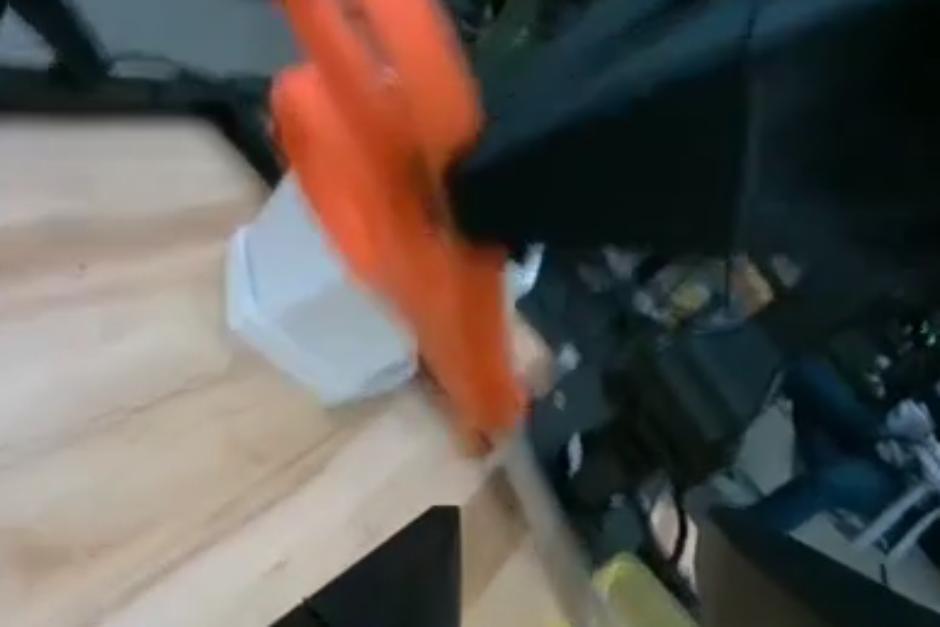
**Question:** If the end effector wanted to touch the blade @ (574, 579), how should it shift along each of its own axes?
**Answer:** 1.0 in right, 9.1 in down, 14.0 in forward

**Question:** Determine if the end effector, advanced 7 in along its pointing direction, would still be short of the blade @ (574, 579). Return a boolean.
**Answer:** True

